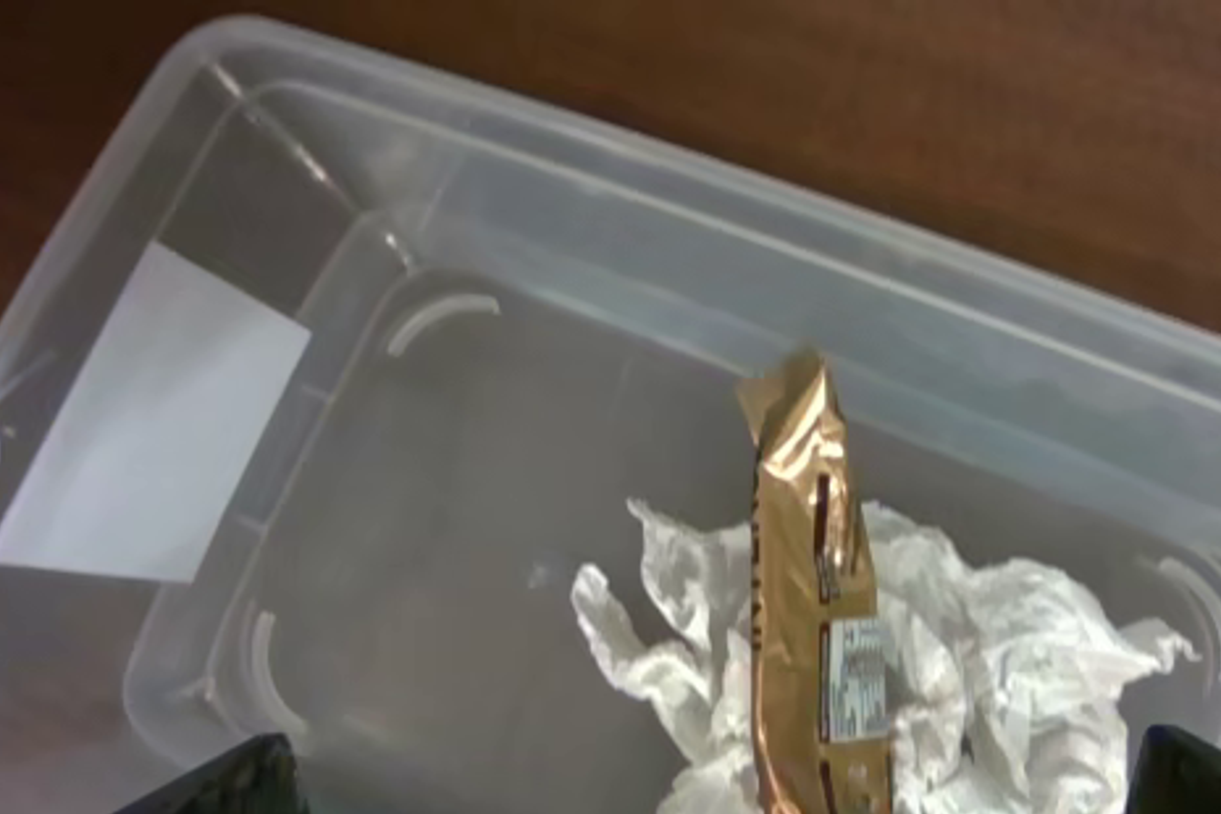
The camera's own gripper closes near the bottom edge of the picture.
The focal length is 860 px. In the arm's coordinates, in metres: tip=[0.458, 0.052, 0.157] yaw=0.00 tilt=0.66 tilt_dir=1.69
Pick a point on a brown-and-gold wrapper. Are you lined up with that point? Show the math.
Brown-and-gold wrapper: pixel (815, 660)
Spot straight below the gripper: (760, 707)
Offset right in the picture ≈ 0.014 m
Offset up in the picture ≈ 0.011 m
Picture right, in the arm's axes = (cos(yaw), sin(yaw)) = (cos(0.00), sin(0.00)) = (1.000, 0.000)
Picture up, in the arm's axes = (-sin(yaw), cos(yaw)) = (0.000, 1.000)
Move = offset right · picture right + offset up · picture up = 0.014 · (1.000, 0.000) + 0.011 · (0.000, 1.000) = (0.014, 0.011) m
Goal = tip + move = (0.458, 0.052) + (0.014, 0.011) = (0.472, 0.063) m
Length of the move = √(0.014² + 0.011²) = 0.018 m
Lined up (within 0.02 m)? 0.018 < 0.02, so yes
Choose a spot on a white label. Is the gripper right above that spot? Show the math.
White label: pixel (148, 424)
Spot straight below the gripper: (760, 707)
Offset right in the picture ≈ -0.155 m
Offset up in the picture ≈ 0.068 m
Picture right, in the arm's axes = (cos(yaw), sin(yaw)) = (cos(0.00), sin(0.00)) = (1.000, 0.000)
Picture up, in the arm's axes = (-sin(yaw), cos(yaw)) = (0.000, 1.000)
Move = offset right · picture right + offset up · picture up = -0.155 · (1.000, 0.000) + 0.068 · (0.000, 1.000) = (-0.155, 0.068) m
Goal = tip + move = (0.458, 0.052) + (-0.155, 0.068) = (0.303, 0.120) m
Length of the move = √((-0.155)² + 0.068²) = 0.169 m
Lined up (within 0.02 m)? 0.169 ≥ 0.02, so no
